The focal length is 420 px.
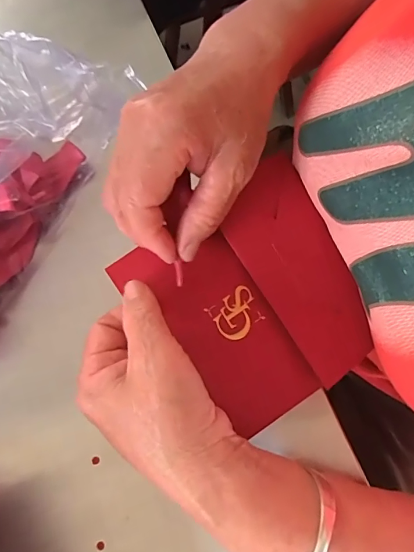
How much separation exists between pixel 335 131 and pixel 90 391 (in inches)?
7.56

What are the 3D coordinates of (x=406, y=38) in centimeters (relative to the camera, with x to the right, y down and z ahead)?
(9.2, -10.9, 19.4)

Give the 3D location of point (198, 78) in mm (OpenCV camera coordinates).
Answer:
(-4, -100, 213)

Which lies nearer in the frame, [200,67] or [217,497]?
[217,497]

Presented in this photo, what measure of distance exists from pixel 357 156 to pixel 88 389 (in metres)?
0.186

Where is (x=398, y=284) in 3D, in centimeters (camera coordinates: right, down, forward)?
(9.9, 0.4, 21.9)

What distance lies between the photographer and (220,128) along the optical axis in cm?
21.0

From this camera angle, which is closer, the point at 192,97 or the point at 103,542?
the point at 192,97

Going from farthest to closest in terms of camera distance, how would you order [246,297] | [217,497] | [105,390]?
[246,297]
[105,390]
[217,497]

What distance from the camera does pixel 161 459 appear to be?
194 millimetres

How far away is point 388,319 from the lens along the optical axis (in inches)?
8.94

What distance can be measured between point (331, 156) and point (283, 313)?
0.097 m

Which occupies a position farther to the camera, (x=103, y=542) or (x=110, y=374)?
(x=103, y=542)

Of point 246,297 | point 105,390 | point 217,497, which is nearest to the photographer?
point 217,497

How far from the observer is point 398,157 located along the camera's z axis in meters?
0.199

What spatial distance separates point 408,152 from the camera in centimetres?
19.4

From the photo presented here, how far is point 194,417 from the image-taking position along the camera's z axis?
0.199m

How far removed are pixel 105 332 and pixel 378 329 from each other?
0.154 m

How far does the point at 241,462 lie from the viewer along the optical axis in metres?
0.201

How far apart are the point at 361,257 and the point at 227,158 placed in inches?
3.72

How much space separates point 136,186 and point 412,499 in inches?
9.02

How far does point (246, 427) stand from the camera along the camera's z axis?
0.259 meters

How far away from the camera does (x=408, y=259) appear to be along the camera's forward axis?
0.212 m
